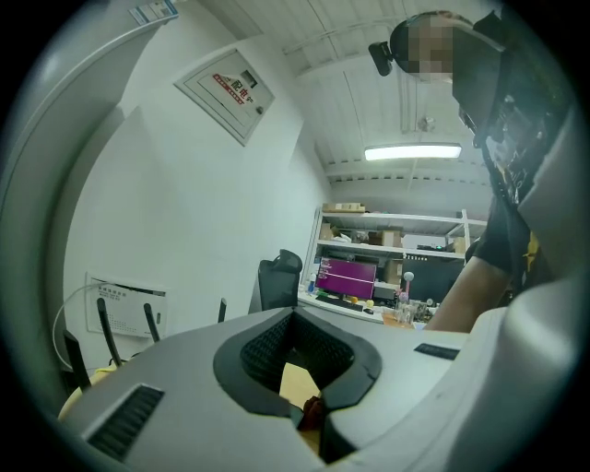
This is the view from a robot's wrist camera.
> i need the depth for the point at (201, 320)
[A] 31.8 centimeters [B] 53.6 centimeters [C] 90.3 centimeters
B
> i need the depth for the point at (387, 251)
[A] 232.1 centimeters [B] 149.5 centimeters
B
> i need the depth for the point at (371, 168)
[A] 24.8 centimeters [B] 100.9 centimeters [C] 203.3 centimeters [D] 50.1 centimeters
C
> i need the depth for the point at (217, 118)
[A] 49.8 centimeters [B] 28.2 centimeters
A
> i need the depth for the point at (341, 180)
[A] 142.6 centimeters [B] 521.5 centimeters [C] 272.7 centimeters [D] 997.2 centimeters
C
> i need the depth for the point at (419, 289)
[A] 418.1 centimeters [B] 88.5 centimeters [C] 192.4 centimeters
B
